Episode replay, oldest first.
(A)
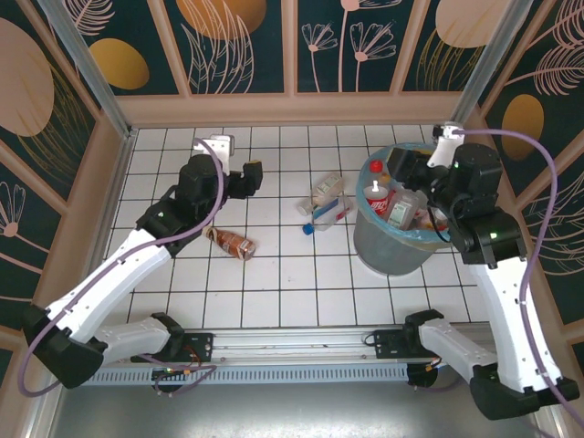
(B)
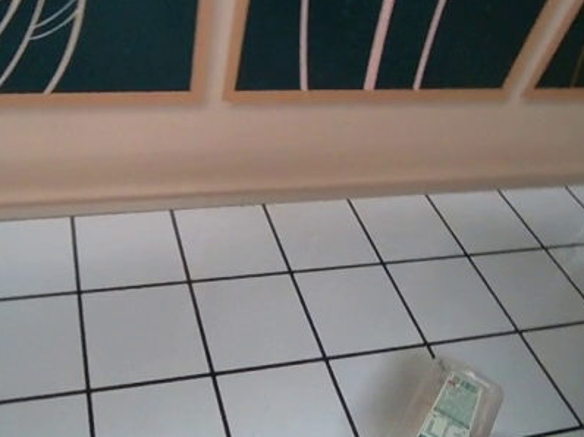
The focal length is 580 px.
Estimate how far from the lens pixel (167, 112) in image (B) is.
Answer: Maybe 561 millimetres.
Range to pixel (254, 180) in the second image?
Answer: Estimated at 655 millimetres.
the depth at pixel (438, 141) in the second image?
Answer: I'd say 706 millimetres.
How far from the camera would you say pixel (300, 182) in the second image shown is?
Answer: About 676 millimetres.
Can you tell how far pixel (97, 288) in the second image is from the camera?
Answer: About 499 millimetres from the camera.
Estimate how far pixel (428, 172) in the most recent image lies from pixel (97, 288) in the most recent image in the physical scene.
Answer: I'd say 430 millimetres.
